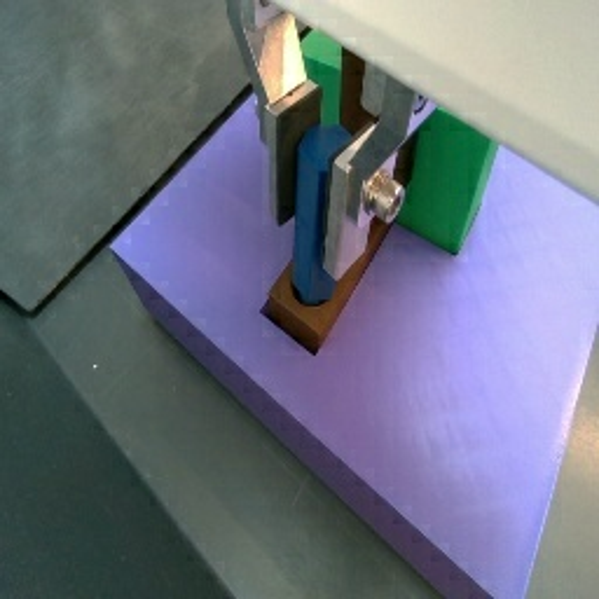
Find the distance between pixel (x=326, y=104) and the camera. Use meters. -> 0.186 m.
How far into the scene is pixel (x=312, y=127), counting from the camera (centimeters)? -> 13.5 cm.
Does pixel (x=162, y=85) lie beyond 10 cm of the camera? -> Yes.
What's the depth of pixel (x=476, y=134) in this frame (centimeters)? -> 14.6 cm.
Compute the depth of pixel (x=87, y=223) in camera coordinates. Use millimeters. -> 284 mm.
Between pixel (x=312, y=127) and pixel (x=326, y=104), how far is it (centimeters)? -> 5.9 cm.
